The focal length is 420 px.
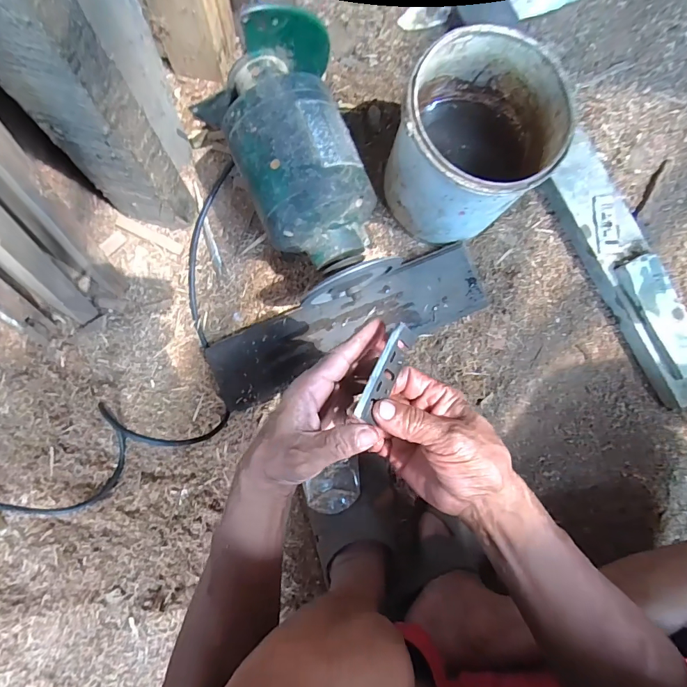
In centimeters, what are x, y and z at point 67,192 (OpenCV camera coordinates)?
(-38.7, -21.1, 60.2)

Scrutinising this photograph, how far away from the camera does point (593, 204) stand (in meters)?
0.576

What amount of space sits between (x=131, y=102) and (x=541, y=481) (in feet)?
2.240

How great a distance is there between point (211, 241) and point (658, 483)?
2.383 ft

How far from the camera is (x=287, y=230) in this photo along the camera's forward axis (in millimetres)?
435

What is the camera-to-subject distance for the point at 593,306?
599mm

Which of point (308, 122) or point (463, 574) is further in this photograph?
point (463, 574)

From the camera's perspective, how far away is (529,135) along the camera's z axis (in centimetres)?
51.3

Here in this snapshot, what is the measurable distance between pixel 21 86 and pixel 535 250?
0.620m

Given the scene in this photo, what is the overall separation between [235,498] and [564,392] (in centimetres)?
48.1

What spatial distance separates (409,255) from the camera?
0.602m

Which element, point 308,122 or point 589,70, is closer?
point 308,122

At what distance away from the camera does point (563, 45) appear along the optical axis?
2.113ft

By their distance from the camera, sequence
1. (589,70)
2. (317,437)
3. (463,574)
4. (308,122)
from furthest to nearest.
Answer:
(589,70)
(463,574)
(308,122)
(317,437)

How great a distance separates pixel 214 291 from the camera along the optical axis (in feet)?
1.948

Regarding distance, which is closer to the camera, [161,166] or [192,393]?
[161,166]

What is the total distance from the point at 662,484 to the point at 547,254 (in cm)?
36.9

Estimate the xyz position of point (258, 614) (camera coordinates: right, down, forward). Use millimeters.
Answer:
(-72, 232, 352)

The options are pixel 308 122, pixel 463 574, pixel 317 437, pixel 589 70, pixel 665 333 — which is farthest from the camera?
pixel 589 70

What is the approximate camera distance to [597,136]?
2.046 feet

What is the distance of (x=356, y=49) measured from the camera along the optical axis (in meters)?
0.634

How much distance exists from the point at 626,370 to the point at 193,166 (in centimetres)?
69.3

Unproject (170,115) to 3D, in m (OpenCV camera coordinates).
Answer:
(-0.216, -0.284, 0.535)
